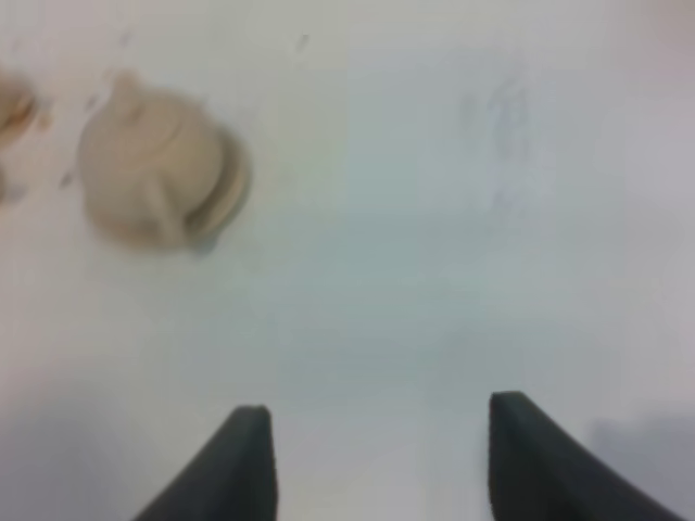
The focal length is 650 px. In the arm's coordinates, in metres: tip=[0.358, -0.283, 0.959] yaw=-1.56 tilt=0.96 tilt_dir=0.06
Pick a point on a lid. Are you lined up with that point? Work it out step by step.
Lid: pixel (141, 119)
Spot straight below the gripper: below the picture
Error right in the picture ≈ -0.138 m
Error up in the picture ≈ 0.251 m
Picture right, in the arm's axes = (cos(yaw), sin(yaw)) = (cos(-1.56), sin(-1.56)) = (0.011, -1.000)
Picture up, in the arm's axes = (-sin(yaw), cos(yaw)) = (1.000, 0.011)
Move = error right × picture right + error up × picture up = -0.138 × (0.011, -1.000) + 0.251 × (1.000, 0.011) = (0.249, 0.141) m
Goal = tip + move = (0.358, -0.283) + (0.249, 0.141) = (0.607, -0.142) m
Length of the move = √(0.249² + 0.141²) = 0.286 m
Lined up (within 0.02 m)? 0.286 ≥ 0.02, so no
